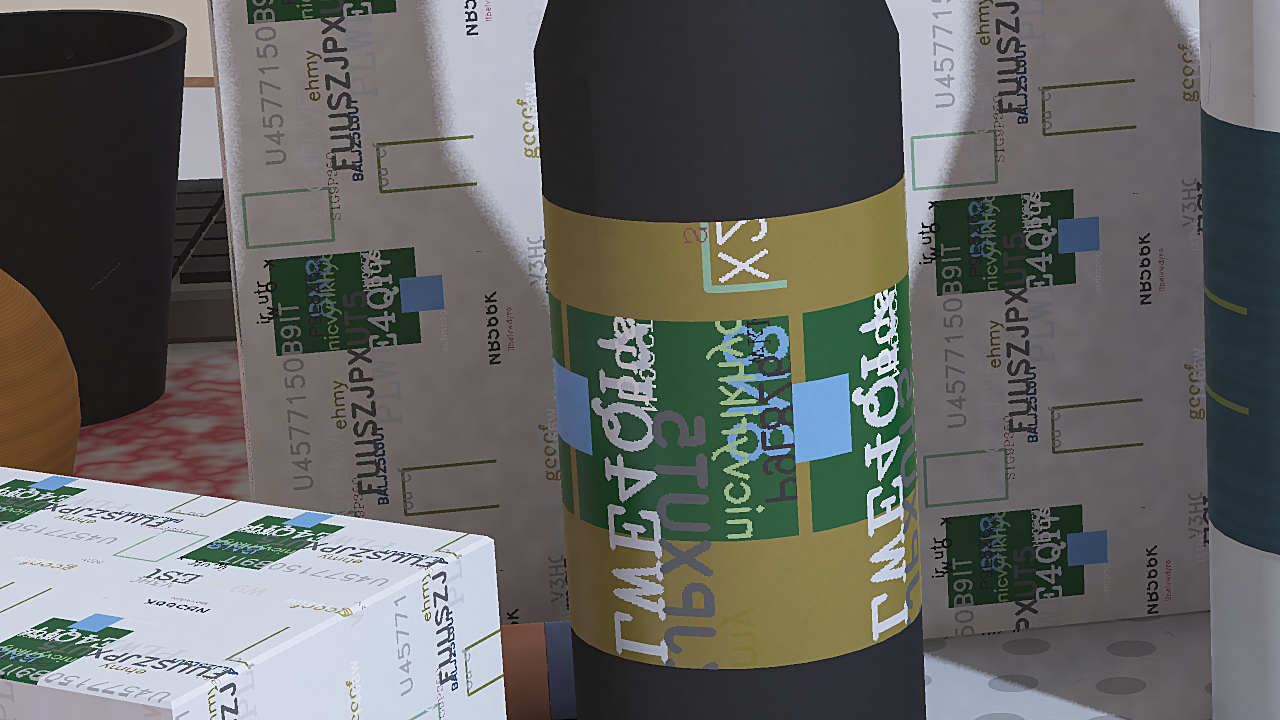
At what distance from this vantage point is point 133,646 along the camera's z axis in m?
0.58

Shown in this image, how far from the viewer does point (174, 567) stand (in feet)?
2.02

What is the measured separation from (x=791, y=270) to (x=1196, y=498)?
169 mm

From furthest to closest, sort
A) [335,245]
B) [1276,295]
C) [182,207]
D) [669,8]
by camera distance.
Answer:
[182,207]
[335,245]
[1276,295]
[669,8]

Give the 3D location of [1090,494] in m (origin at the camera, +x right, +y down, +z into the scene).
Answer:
(0.087, 0.026, 0.756)

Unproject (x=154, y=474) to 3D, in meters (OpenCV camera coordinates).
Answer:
(-0.112, 0.026, 0.899)

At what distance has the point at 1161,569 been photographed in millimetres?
762

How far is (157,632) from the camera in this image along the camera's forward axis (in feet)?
1.93

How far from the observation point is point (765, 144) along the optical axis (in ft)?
2.01

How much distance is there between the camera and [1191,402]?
2.474 ft

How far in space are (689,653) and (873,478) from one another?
41 mm

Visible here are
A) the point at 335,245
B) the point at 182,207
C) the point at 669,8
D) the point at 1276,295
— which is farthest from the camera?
the point at 182,207

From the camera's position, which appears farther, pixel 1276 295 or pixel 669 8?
pixel 1276 295

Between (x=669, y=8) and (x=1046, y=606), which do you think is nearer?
(x=669, y=8)

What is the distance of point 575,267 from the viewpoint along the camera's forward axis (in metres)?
0.63

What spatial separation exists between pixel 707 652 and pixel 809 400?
1.78 inches

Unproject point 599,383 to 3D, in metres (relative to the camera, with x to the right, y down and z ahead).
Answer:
(-0.007, 0.004, 0.632)

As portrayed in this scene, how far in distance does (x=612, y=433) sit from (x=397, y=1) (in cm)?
11.8

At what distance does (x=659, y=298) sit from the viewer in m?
0.62

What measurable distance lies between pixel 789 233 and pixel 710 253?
0.01m

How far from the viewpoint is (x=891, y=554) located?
0.64 m
